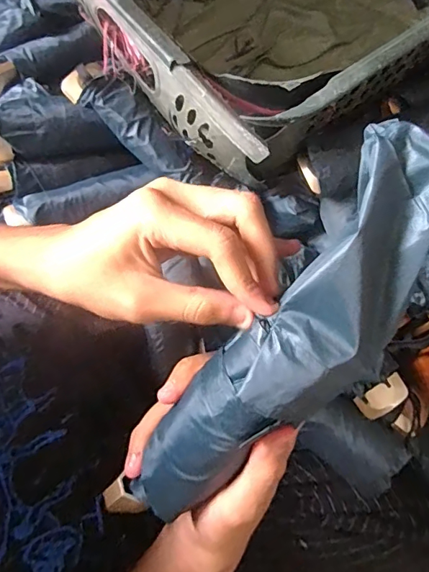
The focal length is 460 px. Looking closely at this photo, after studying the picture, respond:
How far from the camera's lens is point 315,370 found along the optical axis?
0.709 feet

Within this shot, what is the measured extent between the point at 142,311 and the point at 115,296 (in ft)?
0.05

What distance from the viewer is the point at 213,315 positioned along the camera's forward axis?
237 mm

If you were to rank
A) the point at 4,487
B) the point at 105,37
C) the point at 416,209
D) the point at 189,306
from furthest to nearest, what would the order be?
the point at 105,37
the point at 4,487
the point at 189,306
the point at 416,209

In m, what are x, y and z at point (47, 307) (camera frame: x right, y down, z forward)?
(-0.178, 0.012, 0.525)

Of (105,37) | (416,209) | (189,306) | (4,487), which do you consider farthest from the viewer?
(105,37)

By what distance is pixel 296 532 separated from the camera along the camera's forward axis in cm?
51.4

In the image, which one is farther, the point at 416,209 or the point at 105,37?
the point at 105,37

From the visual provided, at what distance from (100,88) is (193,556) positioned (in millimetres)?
384

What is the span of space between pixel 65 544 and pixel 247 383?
0.20 meters

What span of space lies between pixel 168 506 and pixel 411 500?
1.115 ft

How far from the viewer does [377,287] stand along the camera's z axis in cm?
21.4

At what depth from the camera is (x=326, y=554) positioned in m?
0.50

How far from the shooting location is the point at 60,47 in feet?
1.71

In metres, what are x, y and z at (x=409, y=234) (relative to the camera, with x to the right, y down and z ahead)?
(0.090, -0.026, 0.202)

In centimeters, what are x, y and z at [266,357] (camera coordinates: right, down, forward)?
(2.5, 2.9, 22.1)

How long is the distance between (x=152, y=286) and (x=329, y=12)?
24.08 inches

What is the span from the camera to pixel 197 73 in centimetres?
32.2

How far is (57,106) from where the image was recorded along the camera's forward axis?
0.46 m

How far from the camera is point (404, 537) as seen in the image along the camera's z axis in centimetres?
49.9

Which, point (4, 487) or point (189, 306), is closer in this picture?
point (189, 306)

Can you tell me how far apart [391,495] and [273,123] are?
1.307 feet
